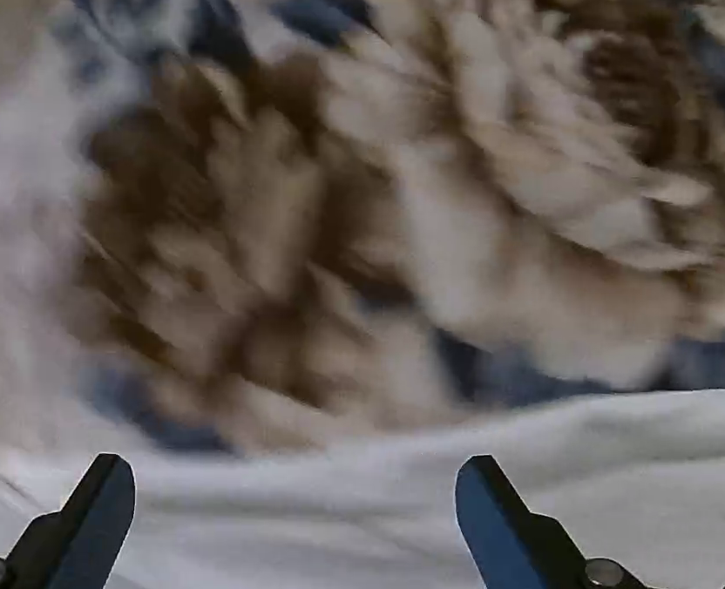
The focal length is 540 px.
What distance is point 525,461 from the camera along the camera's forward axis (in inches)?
9.21

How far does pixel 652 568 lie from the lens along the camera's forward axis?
221 mm

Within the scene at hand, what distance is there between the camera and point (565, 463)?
0.233 metres

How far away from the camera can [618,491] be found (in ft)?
0.753

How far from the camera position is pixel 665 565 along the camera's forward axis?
0.221 meters

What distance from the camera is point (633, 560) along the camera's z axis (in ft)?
0.730

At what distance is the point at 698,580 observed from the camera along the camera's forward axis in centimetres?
21.8

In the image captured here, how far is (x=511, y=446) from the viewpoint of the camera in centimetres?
23.5
